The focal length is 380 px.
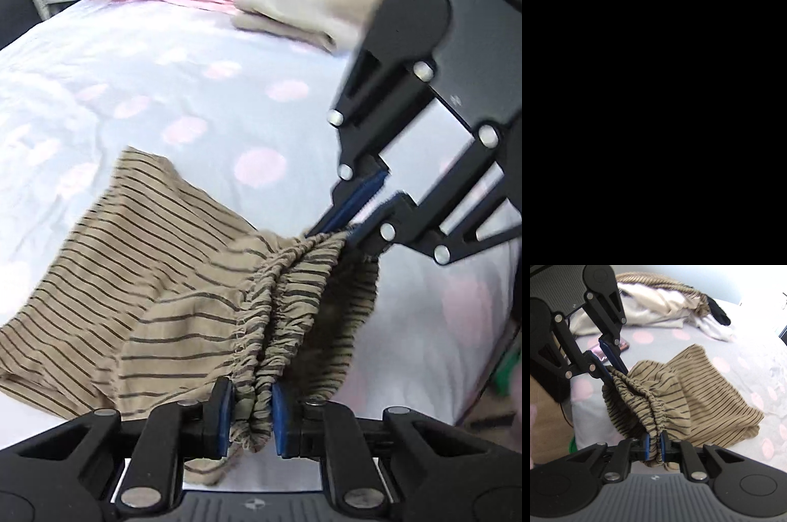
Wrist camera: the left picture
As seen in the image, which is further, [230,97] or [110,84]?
[110,84]

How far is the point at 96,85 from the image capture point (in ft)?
2.240

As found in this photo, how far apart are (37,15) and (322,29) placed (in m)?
2.212

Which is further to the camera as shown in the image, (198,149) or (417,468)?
(198,149)

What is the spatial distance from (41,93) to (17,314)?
642 mm

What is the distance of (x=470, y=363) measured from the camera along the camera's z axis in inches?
12.22

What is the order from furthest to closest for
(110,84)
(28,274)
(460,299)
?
(110,84), (28,274), (460,299)

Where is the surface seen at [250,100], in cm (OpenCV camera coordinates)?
(-1.5, -25.0, 56.0)

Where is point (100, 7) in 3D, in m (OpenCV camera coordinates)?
(-0.586, -0.970, 1.104)

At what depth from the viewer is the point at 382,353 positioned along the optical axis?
1.061 feet

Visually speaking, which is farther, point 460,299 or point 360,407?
point 460,299

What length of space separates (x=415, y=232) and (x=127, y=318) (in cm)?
26.9

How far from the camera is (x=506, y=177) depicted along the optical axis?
122mm

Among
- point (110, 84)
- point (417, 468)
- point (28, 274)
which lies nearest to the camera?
point (417, 468)

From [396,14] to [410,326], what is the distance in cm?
27.3

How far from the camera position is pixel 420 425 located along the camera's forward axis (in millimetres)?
84

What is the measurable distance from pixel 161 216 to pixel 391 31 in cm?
31.7

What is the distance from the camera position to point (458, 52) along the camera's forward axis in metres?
0.124

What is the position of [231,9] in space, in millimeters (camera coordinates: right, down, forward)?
(-70, -649, 821)

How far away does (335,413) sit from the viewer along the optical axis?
0.311ft

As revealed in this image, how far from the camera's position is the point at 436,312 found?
0.340 meters

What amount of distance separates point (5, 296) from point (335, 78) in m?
0.591

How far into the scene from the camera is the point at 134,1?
1049mm
